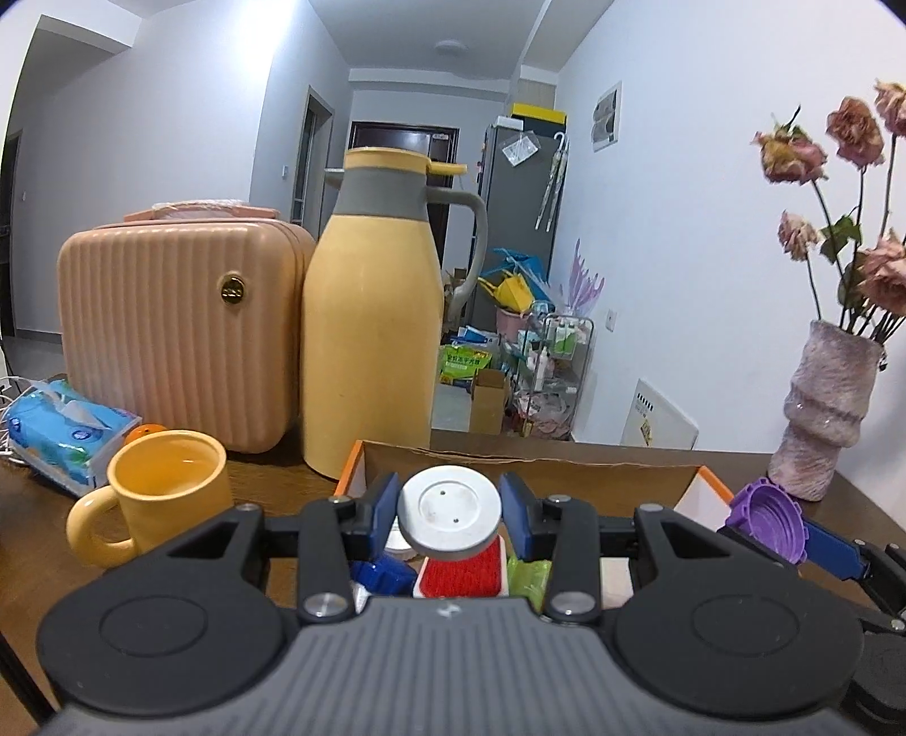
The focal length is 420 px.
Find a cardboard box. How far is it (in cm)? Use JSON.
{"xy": [488, 384], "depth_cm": 214.4}
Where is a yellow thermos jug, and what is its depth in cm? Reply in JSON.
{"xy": [372, 295], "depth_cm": 35.3}
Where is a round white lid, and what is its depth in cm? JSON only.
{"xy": [448, 507], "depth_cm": 13.9}
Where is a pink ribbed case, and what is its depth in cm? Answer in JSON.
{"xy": [156, 343], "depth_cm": 34.7}
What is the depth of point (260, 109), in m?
2.031
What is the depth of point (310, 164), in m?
3.441
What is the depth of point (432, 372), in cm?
42.5
